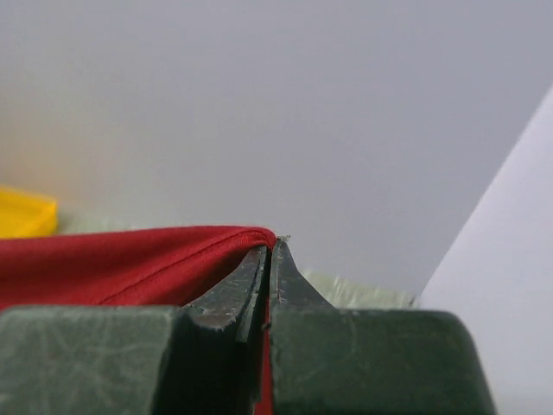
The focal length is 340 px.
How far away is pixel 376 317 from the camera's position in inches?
1.31

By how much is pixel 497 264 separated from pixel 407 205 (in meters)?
0.188

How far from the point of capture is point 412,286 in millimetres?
794

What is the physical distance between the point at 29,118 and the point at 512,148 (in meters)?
0.949

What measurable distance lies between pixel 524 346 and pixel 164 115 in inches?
26.61

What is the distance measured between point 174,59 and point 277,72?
0.180m

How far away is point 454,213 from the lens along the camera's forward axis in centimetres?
64.7

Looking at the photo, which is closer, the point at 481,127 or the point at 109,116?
the point at 481,127

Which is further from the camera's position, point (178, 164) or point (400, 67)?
point (178, 164)

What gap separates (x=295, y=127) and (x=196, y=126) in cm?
19.3

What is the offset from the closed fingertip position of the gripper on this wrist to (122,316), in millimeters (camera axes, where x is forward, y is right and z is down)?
(-115, -11, -7)

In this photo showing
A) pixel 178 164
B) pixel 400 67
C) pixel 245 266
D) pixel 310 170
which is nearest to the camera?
pixel 245 266

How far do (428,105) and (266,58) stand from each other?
0.267m

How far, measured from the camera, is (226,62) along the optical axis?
1.841 ft

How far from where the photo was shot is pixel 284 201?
0.720 metres

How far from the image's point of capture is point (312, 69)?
1.767 feet

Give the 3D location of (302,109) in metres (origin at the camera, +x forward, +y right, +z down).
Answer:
(0.583, 0.034, -0.165)

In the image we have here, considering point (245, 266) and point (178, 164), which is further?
point (178, 164)

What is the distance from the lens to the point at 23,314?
34 millimetres

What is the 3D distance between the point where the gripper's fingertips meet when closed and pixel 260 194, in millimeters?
576

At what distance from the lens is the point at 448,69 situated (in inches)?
19.53

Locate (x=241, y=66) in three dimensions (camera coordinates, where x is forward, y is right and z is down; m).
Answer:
(0.560, -0.069, -0.231)

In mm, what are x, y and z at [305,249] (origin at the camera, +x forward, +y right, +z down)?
(794, 52, 102)

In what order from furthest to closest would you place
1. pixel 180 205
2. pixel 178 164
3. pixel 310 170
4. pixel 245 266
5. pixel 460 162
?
1. pixel 180 205
2. pixel 178 164
3. pixel 310 170
4. pixel 460 162
5. pixel 245 266

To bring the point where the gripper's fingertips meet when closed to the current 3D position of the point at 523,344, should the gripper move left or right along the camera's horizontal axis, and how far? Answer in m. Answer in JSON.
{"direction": "right", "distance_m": 0.309}

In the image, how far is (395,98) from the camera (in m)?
0.538

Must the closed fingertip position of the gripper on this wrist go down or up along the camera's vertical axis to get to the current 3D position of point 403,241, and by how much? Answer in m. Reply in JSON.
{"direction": "down", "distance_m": 0.057}
